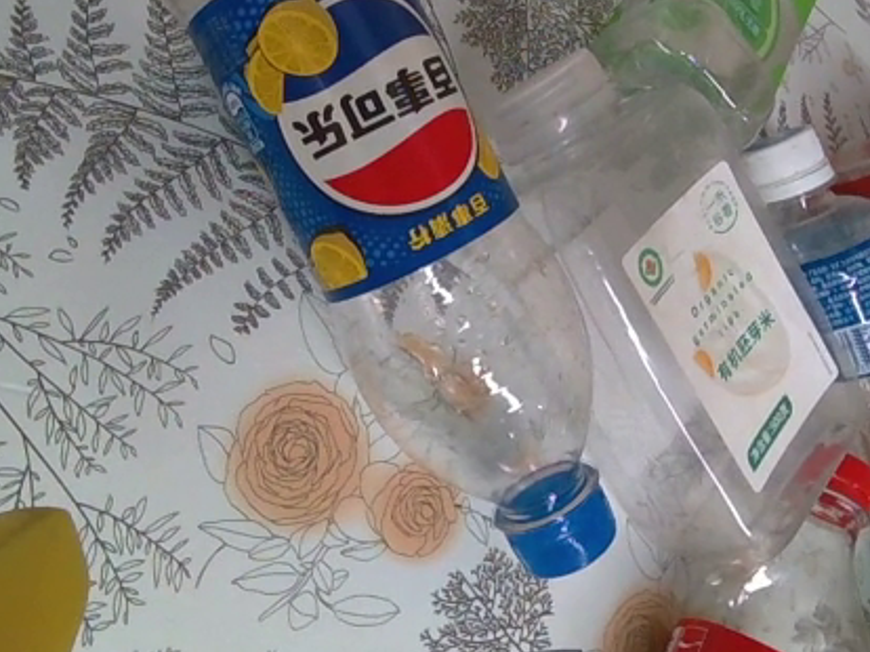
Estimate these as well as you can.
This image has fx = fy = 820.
Turned upside down by a half turn, would the image show the white-labelled bottle at x=719, y=329 in its left half? yes
For a person standing opposite the camera and facing it, which side of the white-labelled bottle at x=719, y=329 is the pepsi bottle at x=351, y=125 on from their point of view, right or left? right
